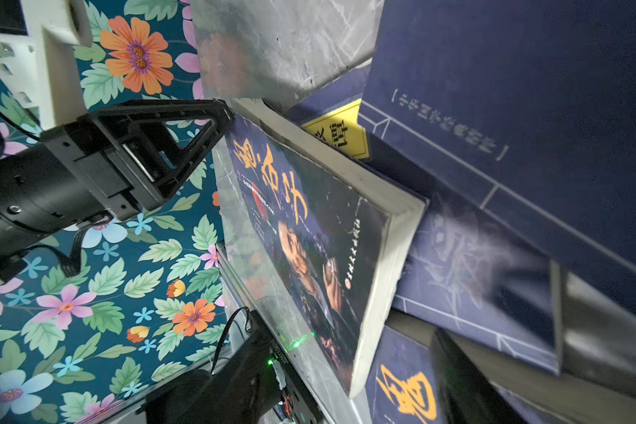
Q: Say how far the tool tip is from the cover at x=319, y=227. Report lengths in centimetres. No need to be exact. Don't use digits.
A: seven centimetres
